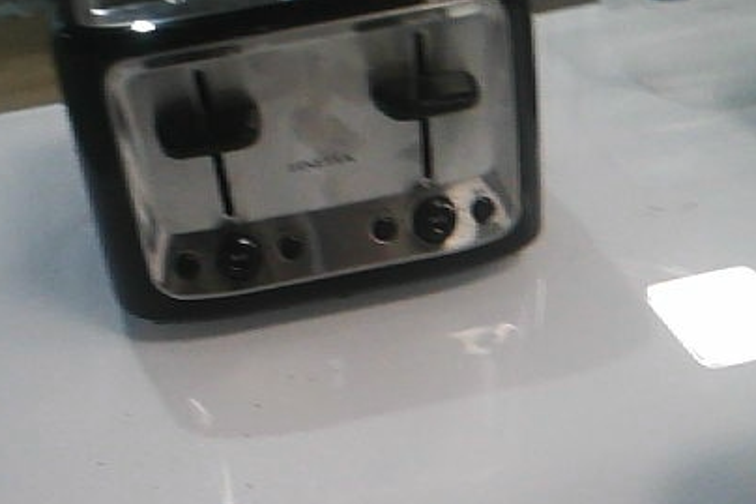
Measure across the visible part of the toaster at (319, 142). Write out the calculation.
Real size ≈ 25.3 cm
Opposite edges: (75, 142), (536, 142)
Size in pixels = 536 - 75 = 461 px
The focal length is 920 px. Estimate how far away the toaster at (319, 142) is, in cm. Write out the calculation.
Distance = focal length · real size / size in pixels = 920 · 25.3 / 461 = 50.5 cm
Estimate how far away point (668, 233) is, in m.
0.582
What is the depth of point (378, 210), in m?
0.526
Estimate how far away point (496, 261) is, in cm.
56.4
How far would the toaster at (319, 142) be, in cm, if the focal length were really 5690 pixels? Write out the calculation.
Distance = focal length · real size / size in pixels = 5690 · 25.3 / 461 = 312.3 cm
